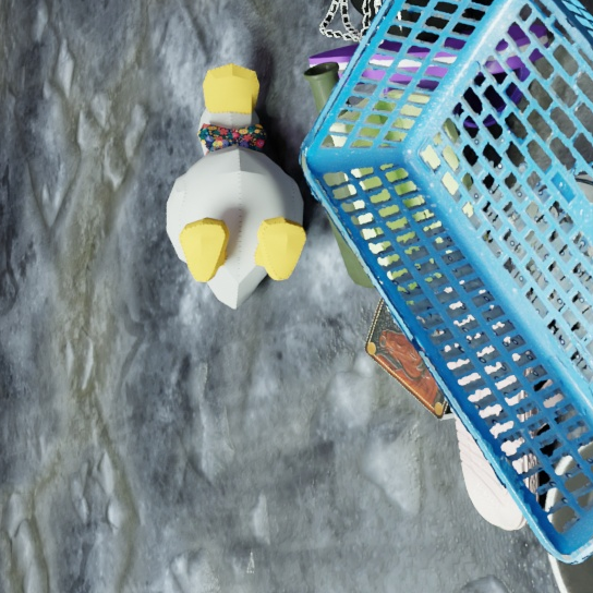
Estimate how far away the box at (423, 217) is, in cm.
84.3
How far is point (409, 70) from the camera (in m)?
0.842
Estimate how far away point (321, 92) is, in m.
0.859
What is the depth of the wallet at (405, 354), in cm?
92.5
